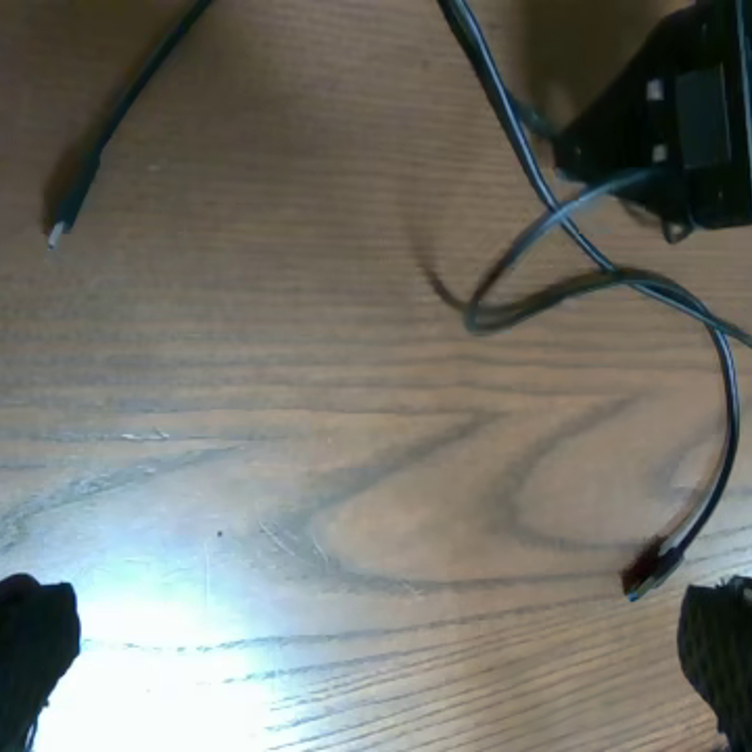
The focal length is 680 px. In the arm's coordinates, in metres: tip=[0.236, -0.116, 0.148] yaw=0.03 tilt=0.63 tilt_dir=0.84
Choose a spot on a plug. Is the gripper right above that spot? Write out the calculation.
Plug: pixel (652, 565)
Going straight down, the gripper lands at: (176, 465)
Offset right in the image ~ 0.233 m
Offset up in the image ~ -0.064 m
Image right, in the arm's axes = (cos(yaw), sin(yaw)) = (cos(0.03), sin(0.03)) = (1.000, 0.030)
Image up, in the arm's axes = (-sin(yaw), cos(yaw)) = (-0.030, 1.000)
Move = offset right * image right + offset up * image up = 0.233 * (1.000, 0.030) + (-0.064) * (-0.030, 1.000) = (0.235, -0.057) m
Goal = tip + move = (0.236, -0.116) + (0.235, -0.057) = (0.471, -0.173) m
Length of the move = sqrt(0.235**2 + (-0.057)**2) = 0.242 m
Lined up (within 0.02 m)? 0.242 >= 0.02, so no
